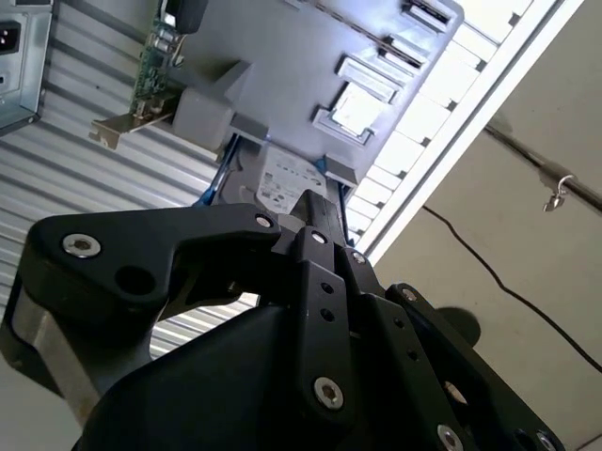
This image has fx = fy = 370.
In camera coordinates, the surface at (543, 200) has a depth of 129.3 centimeters.
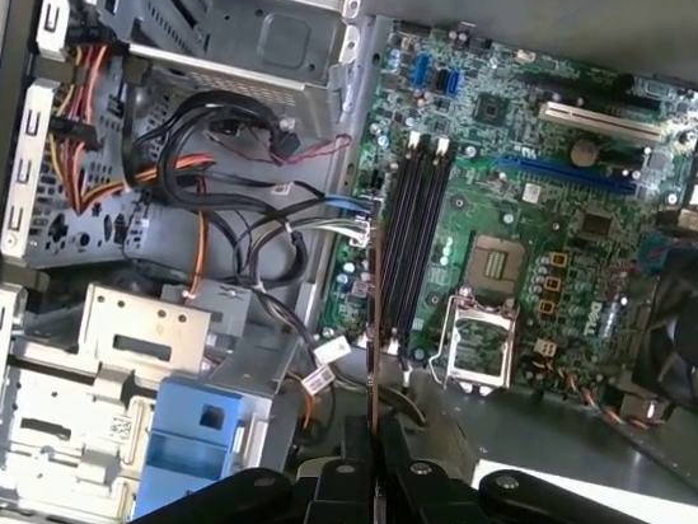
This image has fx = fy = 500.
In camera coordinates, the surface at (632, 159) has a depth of 37.1 centimeters.
